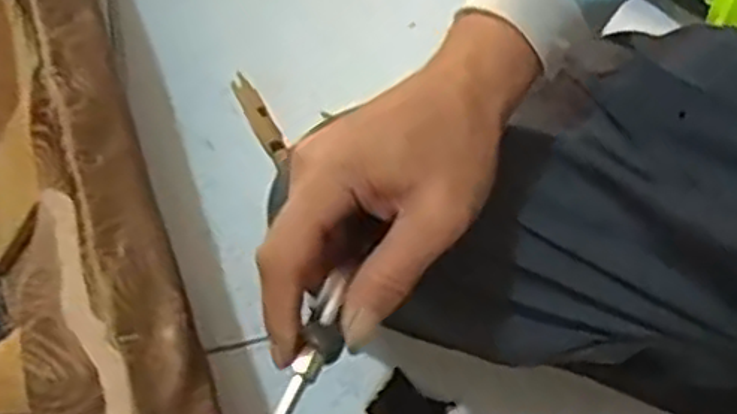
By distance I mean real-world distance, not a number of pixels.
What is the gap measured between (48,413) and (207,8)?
513 millimetres

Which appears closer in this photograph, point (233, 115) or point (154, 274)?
point (154, 274)

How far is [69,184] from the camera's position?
0.496m

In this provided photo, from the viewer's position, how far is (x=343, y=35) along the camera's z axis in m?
0.821

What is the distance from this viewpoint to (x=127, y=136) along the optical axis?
53.1 centimetres

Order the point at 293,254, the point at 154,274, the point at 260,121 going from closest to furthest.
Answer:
the point at 293,254 → the point at 154,274 → the point at 260,121

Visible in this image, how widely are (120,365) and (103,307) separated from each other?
0.109 ft

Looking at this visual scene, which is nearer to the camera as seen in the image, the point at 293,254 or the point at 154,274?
the point at 293,254

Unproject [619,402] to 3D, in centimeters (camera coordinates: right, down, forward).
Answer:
(17.4, 13.5, 59.0)

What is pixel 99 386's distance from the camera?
1.364ft

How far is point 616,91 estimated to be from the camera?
48.4 cm

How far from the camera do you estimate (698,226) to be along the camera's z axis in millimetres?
427

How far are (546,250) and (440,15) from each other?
40.3 centimetres

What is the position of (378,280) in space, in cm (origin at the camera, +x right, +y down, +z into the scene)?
(0.5, 3.2, 38.7)

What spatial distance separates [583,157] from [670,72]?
7.9 cm

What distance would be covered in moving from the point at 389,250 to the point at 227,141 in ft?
1.289

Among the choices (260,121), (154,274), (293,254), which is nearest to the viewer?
(293,254)

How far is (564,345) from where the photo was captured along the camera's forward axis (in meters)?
0.487

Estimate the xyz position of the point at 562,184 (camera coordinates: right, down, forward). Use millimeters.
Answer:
(106, -12, 471)

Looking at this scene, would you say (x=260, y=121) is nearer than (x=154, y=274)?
No

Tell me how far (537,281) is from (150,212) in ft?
0.714

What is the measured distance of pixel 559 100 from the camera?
0.487 meters

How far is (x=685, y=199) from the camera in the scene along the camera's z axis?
437 mm
